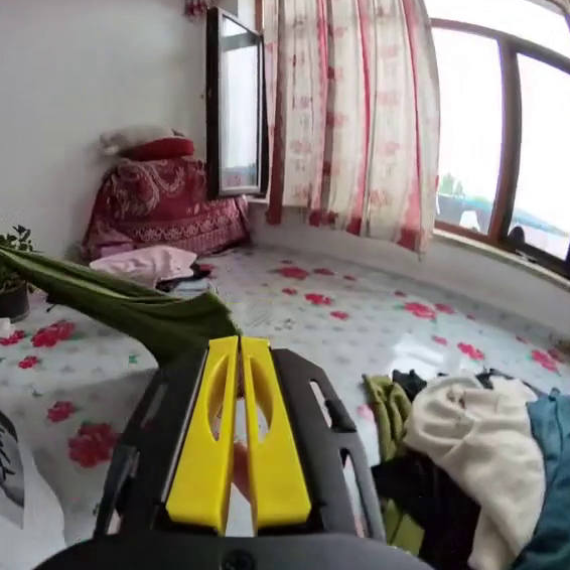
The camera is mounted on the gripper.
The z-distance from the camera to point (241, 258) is 2.0 m.
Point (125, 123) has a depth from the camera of 1.6 m.
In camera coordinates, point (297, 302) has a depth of 1.4 m.
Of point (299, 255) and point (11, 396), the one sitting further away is point (299, 255).
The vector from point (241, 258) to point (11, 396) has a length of 1.6 m.
